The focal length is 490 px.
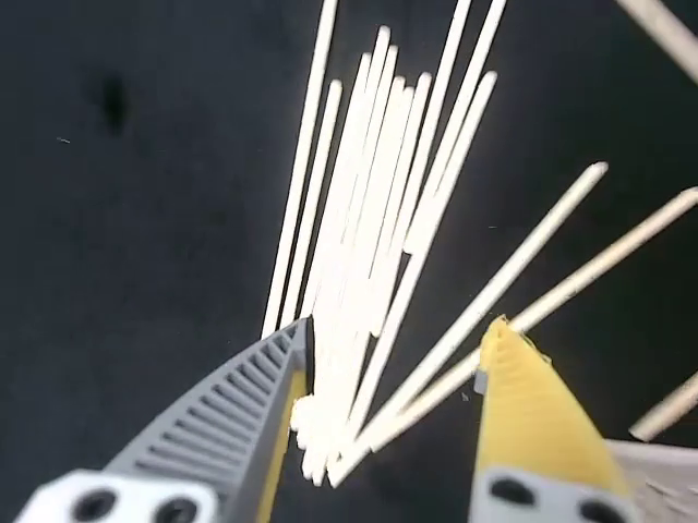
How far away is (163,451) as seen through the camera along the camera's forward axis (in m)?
0.09

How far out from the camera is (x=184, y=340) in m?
0.24

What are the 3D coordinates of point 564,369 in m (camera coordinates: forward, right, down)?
(0.226, 0.103, 0.052)

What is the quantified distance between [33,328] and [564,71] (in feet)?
0.93

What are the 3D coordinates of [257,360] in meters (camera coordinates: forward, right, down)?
(0.116, -0.018, 0.024)

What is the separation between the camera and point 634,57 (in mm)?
218

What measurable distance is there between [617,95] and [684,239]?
7.0 cm

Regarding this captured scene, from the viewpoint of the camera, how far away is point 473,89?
0.22 metres

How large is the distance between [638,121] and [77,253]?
26.8 centimetres

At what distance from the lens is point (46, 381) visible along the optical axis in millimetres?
252

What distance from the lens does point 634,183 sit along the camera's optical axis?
220 mm

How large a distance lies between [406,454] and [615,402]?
9.8 cm

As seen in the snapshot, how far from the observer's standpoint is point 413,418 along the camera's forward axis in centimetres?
23.2

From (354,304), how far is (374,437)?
0.07 metres

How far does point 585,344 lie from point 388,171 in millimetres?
118

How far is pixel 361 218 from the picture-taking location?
0.23 meters

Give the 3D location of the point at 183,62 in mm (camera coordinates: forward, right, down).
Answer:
(239, -74, -92)

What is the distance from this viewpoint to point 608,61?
219mm
